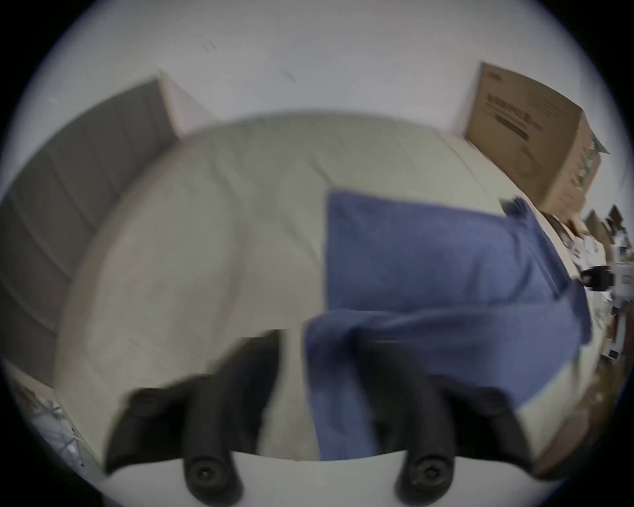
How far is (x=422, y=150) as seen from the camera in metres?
0.420

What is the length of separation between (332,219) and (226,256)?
14.5cm

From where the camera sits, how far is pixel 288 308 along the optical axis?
181 mm

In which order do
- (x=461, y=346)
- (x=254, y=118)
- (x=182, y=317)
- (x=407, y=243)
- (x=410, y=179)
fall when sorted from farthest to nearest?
(x=254, y=118) > (x=410, y=179) > (x=407, y=243) > (x=182, y=317) > (x=461, y=346)

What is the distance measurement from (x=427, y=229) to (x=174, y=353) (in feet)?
1.167

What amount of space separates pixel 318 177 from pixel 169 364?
0.344 meters

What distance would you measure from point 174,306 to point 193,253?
0.254ft

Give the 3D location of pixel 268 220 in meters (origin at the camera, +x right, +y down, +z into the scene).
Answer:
(-0.066, -0.046, 0.249)

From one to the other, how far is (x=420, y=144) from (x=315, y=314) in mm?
570

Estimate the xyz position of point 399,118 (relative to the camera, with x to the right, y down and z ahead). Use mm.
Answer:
(362, -596, 633)

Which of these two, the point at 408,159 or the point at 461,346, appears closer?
the point at 461,346

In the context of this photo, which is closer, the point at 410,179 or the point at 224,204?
the point at 224,204

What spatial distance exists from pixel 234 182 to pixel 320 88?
66.2 cm

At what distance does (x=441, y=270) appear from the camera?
0.657ft

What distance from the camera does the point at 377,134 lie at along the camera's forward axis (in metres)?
0.455

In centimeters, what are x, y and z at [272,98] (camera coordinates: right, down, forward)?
(-19.6, -67.9, 61.9)

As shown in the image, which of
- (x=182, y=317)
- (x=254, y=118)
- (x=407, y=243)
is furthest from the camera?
(x=254, y=118)

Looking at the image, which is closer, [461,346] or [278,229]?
[461,346]

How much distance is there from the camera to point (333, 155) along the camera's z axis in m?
0.357

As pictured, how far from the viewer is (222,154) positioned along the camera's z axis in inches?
15.25

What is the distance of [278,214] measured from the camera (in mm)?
255

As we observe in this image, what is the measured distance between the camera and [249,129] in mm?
488

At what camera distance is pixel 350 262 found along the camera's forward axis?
8.26 inches
